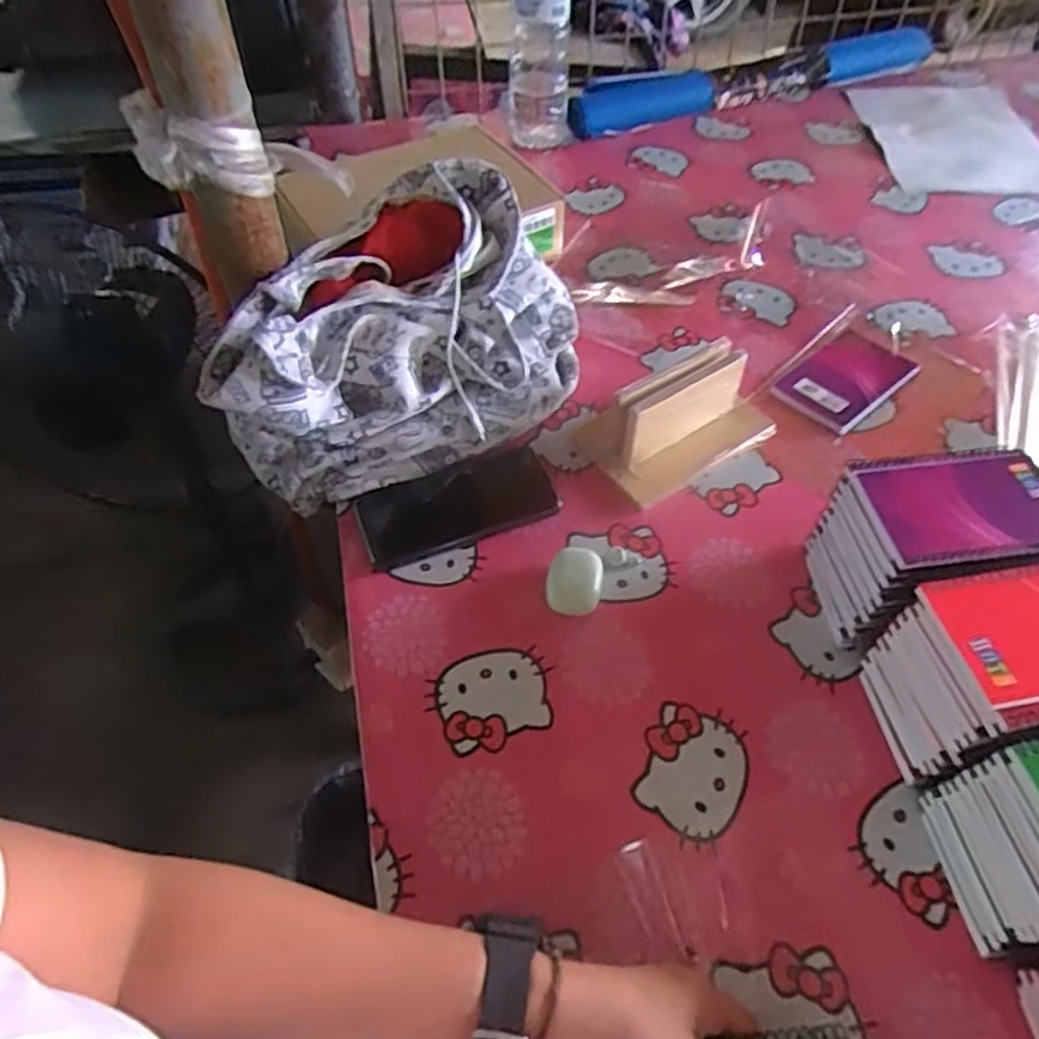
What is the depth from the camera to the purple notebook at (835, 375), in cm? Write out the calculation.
Opposite edges: (770, 391), (919, 366)
Actual size across the view: about 14.8 cm
Size in the image = sqrt((919 - 770)^2 + (391 - 366)^2) = 151 px
Focal length: about 770 px
Depth = focal length * actual size / size in the image = 770 * 14.8 / 151 = 75.5 cm
